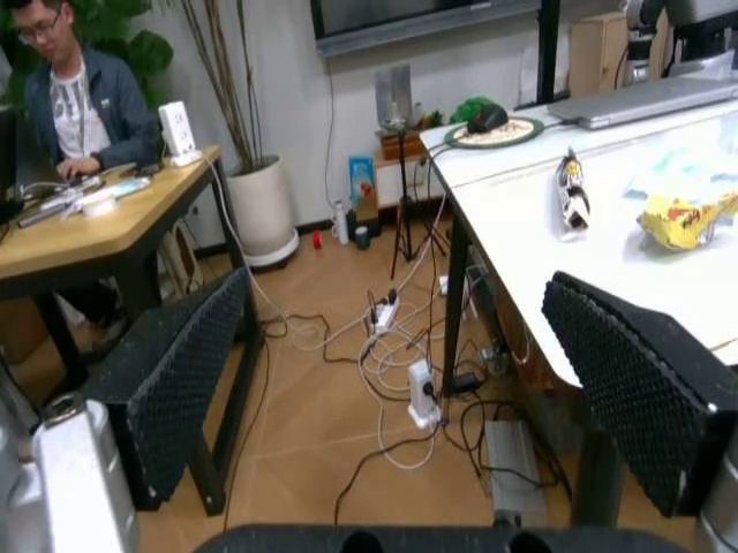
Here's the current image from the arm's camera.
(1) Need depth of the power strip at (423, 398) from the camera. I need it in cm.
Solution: ~127.7 centimetres
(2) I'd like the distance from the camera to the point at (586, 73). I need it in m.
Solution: ~2.376 metres
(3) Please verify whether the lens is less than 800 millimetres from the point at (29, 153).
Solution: no
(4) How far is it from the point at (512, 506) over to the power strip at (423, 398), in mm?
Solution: ~370 millimetres
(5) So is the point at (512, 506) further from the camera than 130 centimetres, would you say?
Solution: no
